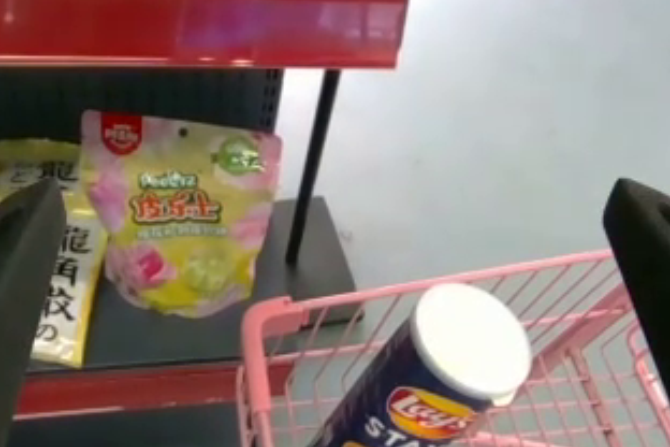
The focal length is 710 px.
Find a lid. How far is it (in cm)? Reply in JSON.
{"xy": [467, 327], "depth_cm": 37.8}
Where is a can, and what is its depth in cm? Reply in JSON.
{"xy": [447, 368], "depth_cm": 36.1}
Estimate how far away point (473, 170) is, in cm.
170.9
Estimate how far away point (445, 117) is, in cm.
181.3
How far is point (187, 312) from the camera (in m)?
0.686
